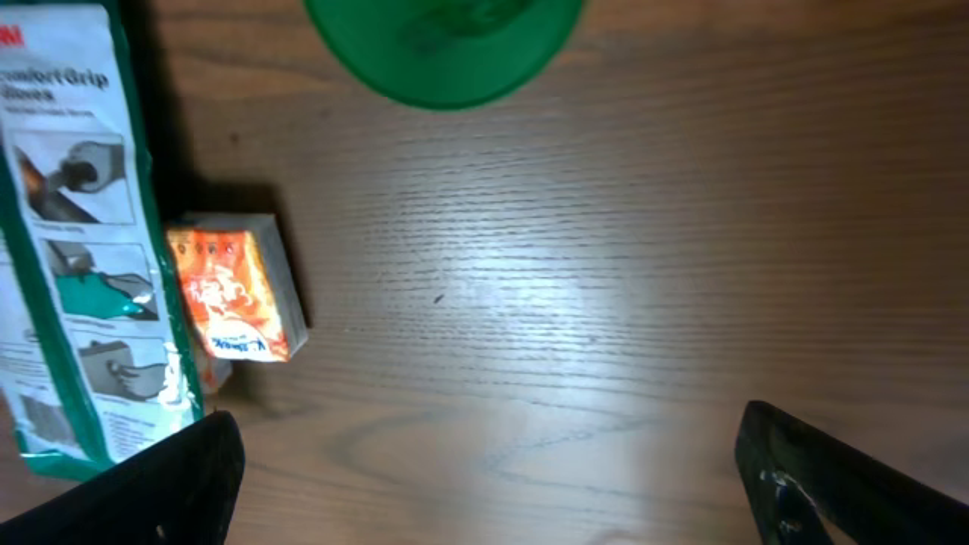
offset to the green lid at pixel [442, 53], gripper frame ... 0.9 cm to the left; 7.0 cm up; 4.9 cm forward
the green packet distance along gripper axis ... 13.1 cm
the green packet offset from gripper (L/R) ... 19.7 cm to the left
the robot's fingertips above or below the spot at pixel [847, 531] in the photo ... above
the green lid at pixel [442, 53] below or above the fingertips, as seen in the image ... above
